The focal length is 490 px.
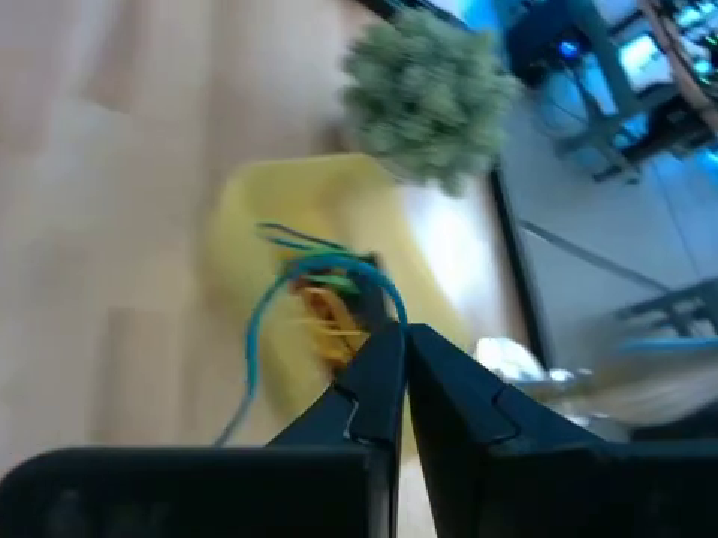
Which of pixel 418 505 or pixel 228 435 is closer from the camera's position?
pixel 228 435

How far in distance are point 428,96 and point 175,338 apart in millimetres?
226

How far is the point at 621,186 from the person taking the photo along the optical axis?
395.0 centimetres

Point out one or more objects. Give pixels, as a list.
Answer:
- thin green band (253, 342)

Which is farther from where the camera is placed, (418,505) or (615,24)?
(615,24)

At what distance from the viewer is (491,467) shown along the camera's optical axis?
0.199 feet

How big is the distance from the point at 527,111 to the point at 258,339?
3.393m

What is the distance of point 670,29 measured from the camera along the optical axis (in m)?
2.974

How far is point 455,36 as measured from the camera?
0.358 meters

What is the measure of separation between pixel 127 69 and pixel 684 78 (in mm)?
3476

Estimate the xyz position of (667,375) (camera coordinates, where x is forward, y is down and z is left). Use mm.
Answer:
(307, 69, -198)

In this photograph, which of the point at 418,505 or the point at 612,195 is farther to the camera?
the point at 612,195

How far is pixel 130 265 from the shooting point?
276 millimetres

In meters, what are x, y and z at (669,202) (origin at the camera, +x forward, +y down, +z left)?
(4.213, -0.586, -2.735)

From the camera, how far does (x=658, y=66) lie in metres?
3.136

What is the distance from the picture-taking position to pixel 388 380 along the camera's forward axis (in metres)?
0.077

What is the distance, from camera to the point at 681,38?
302.3 cm

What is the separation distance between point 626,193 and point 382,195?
166.37 inches
